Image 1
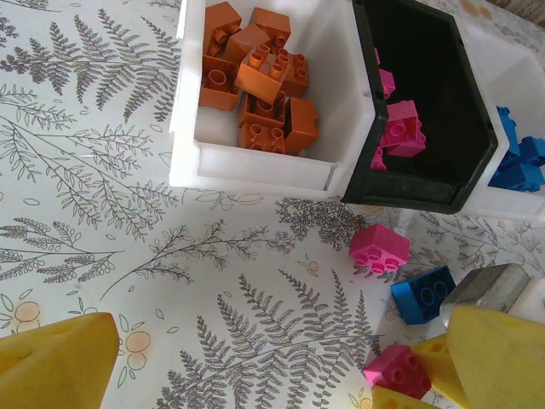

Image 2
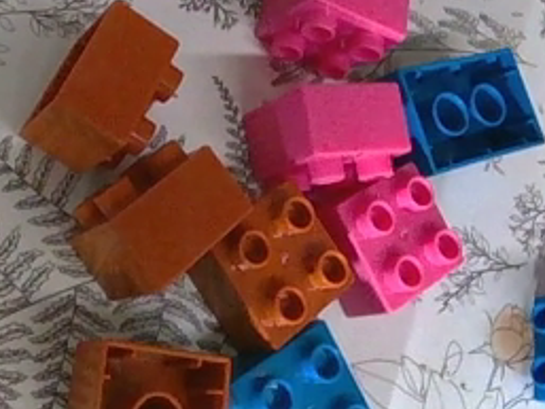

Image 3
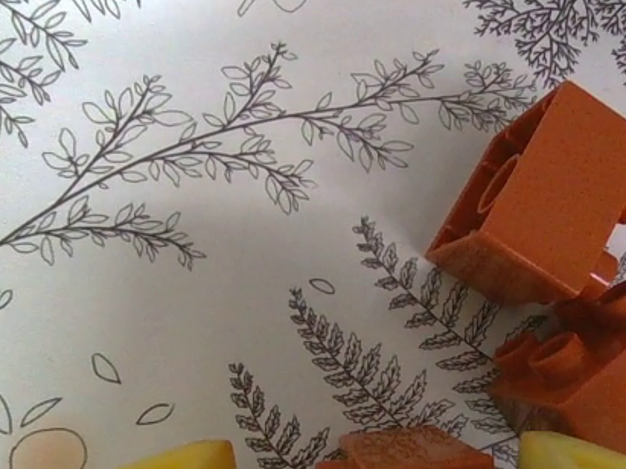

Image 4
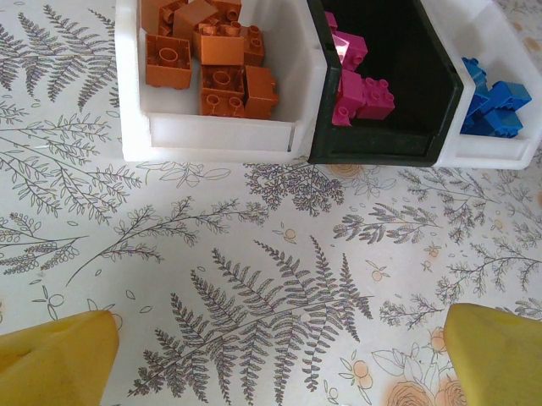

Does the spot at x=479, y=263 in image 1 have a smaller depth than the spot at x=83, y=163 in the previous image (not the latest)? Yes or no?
no

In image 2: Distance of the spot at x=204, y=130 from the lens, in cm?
around 23.1 centimeters

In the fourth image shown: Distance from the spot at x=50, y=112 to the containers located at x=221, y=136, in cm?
around 11.9 centimeters

